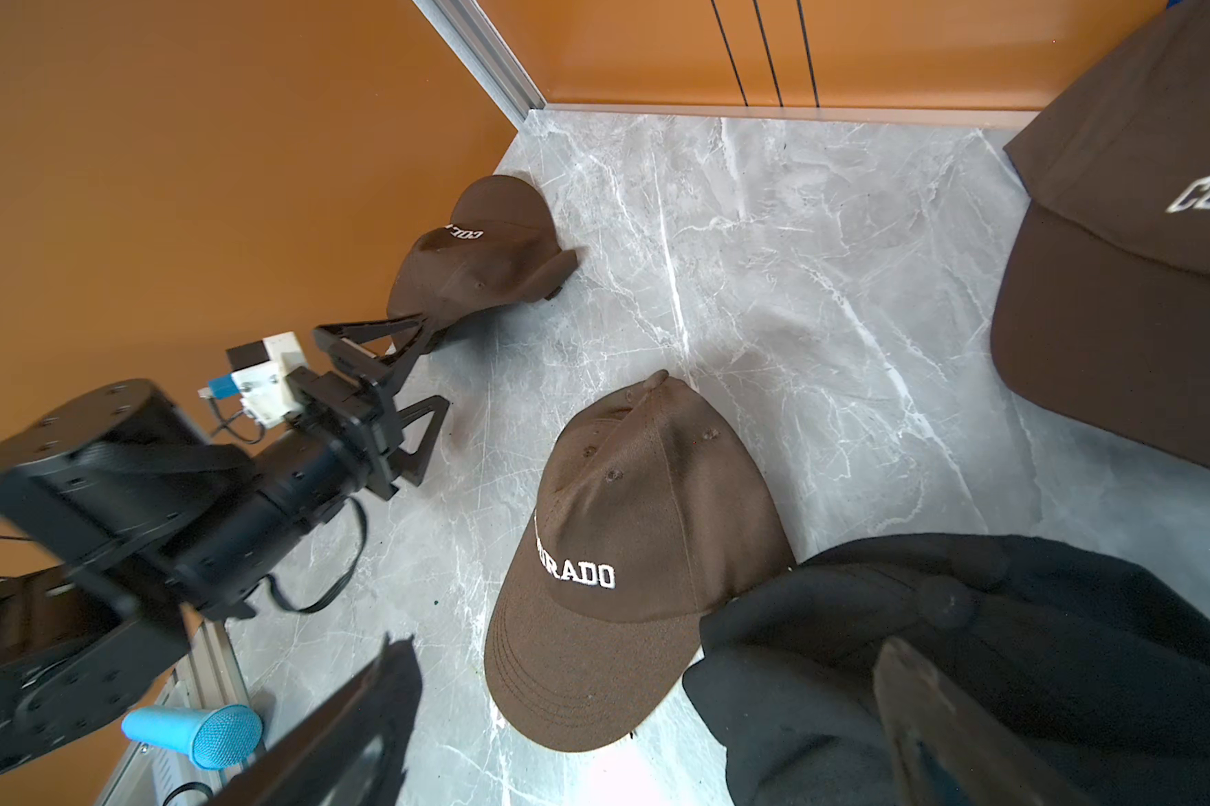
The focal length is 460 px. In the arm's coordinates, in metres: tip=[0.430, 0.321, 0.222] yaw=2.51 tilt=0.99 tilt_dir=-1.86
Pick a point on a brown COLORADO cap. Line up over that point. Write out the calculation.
Brown COLORADO cap: at (1157, 330)
Spot straight below the gripper: (815, 649)
Gap right in the picture: about 0.174 m
Gap up in the picture: about 0.125 m
Picture right, in the arm's axes = (cos(yaw), sin(yaw)) = (cos(2.51), sin(2.51)) = (-0.807, 0.590)
Picture up, in the arm's axes = (-sin(yaw), cos(yaw)) = (-0.590, -0.807)
Move = gap right * picture right + gap up * picture up = 0.174 * (-0.807, 0.590) + 0.125 * (-0.590, -0.807) = (-0.214, 0.002) m
New position = tip + move = (0.430, 0.321) + (-0.214, 0.002) = (0.216, 0.323) m
Distance to move = sqrt((-0.214)^2 + 0.002^2) = 0.214 m
Lined up before the move (within 0.02 m)? 0.214 >= 0.02, so no
